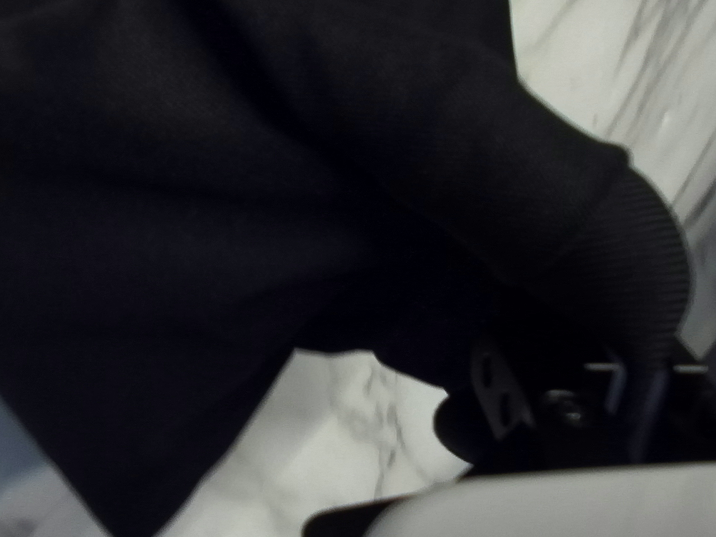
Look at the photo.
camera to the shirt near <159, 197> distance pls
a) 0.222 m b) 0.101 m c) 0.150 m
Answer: c
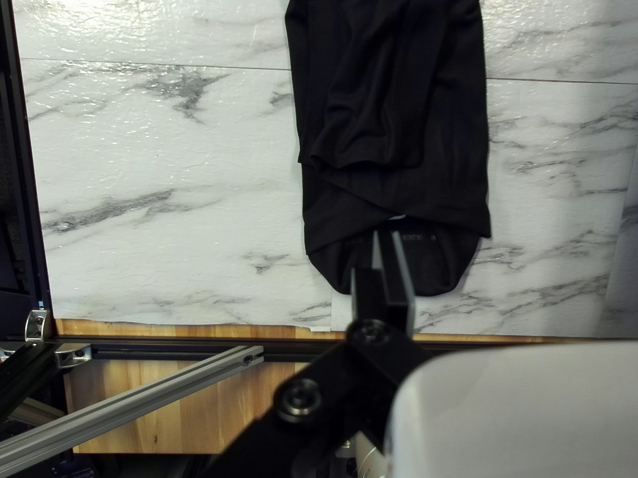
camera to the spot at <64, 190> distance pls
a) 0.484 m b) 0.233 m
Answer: a
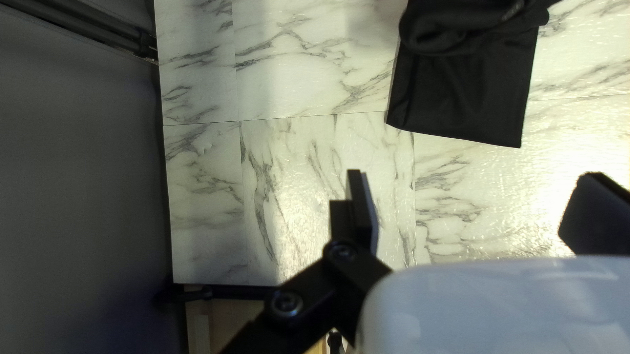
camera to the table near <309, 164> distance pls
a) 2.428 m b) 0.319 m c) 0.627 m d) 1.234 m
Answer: c
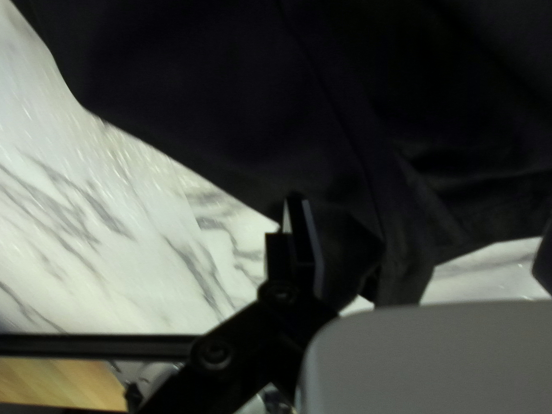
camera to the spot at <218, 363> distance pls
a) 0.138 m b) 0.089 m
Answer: b
